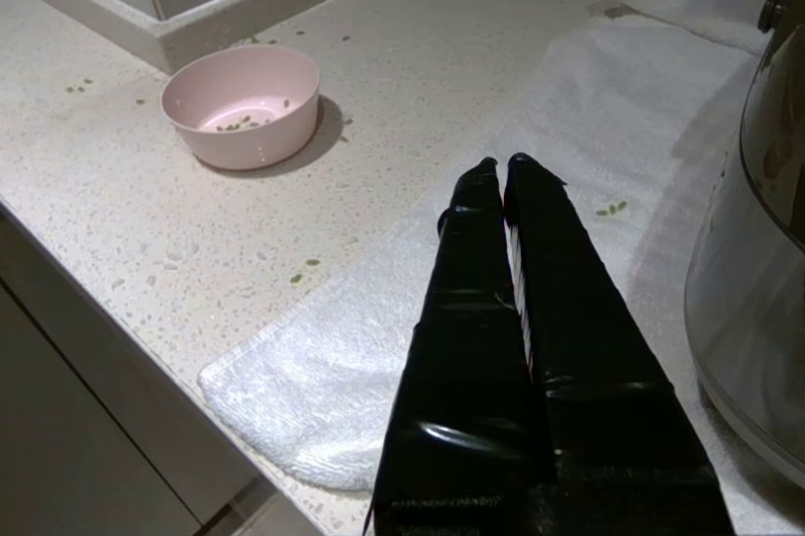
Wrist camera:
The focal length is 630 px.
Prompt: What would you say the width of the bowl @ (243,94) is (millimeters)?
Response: 121 millimetres

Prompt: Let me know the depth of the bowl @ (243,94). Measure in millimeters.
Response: 535 millimetres

